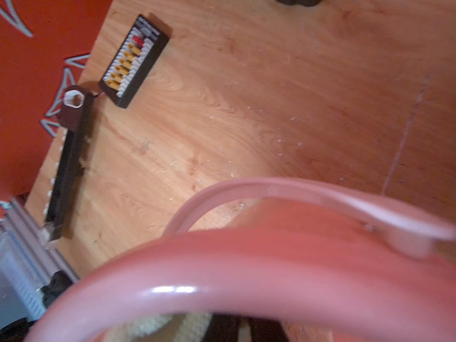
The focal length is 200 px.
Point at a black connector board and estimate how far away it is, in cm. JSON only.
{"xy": [145, 41], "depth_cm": 35.4}
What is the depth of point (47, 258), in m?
0.412
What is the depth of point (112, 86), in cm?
37.0
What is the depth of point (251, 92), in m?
0.299
